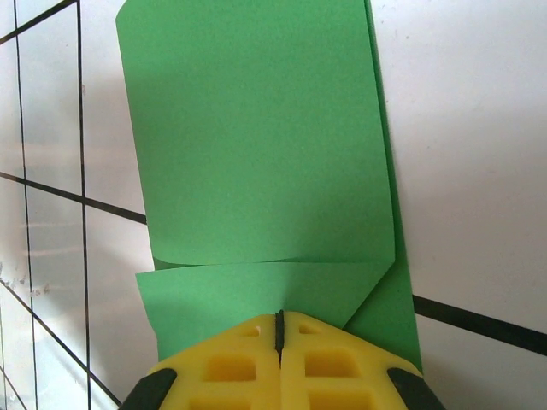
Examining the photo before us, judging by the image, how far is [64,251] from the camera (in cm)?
20.2

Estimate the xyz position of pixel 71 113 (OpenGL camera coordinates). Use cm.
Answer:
(-10.8, 5.1, -17.8)

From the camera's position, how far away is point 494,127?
0.200ft

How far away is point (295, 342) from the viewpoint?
73mm

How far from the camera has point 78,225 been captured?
7.30 inches

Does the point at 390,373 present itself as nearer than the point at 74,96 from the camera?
Yes

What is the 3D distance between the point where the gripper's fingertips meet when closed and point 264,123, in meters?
0.058

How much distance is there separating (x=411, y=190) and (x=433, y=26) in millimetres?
32

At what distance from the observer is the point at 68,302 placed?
20.5 cm

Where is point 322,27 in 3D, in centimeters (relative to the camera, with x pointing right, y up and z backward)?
(1.2, 4.3, -8.1)

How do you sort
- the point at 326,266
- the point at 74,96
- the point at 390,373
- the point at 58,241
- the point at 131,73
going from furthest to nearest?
the point at 58,241 > the point at 74,96 > the point at 131,73 > the point at 326,266 > the point at 390,373

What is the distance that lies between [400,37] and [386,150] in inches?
0.93

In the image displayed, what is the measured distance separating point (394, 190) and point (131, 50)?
0.396 ft

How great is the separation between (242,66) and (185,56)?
0.093 ft

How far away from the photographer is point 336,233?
8.3 centimetres

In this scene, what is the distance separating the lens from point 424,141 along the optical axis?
2.71 inches

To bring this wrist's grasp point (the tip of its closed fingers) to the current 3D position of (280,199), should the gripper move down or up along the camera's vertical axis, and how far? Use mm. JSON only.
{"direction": "up", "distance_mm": 37}

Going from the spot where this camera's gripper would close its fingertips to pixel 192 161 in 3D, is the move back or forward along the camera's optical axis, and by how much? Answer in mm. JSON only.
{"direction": "forward", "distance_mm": 23}

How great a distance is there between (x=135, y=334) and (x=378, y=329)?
0.120m

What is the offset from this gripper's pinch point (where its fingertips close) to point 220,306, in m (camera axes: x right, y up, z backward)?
(-0.020, 0.002, -0.020)

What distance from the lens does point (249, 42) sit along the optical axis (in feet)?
0.312

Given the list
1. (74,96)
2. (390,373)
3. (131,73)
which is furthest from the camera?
(74,96)

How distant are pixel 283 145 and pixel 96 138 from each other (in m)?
0.115

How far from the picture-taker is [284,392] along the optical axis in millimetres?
57

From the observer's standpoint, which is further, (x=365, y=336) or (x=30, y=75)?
(x=30, y=75)

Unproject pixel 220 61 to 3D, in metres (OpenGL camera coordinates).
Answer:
(-0.016, 0.045, -0.103)

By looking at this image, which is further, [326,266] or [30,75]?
[30,75]
